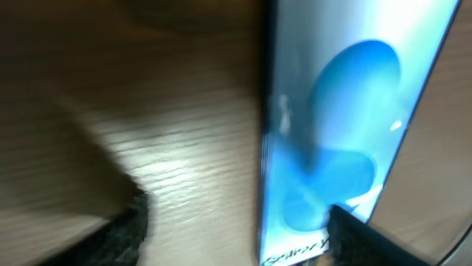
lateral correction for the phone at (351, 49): Right: 39 mm.
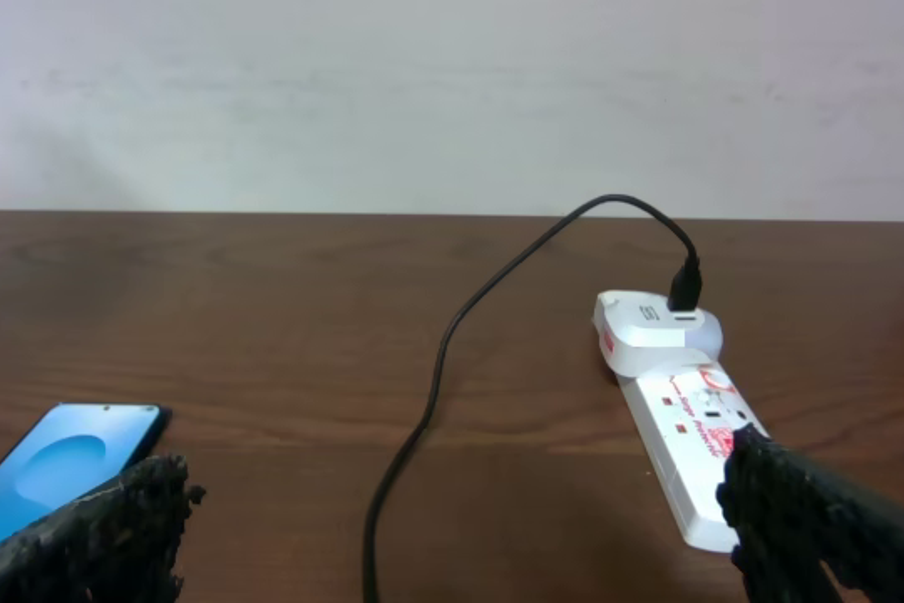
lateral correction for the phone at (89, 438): Left: 203 mm.
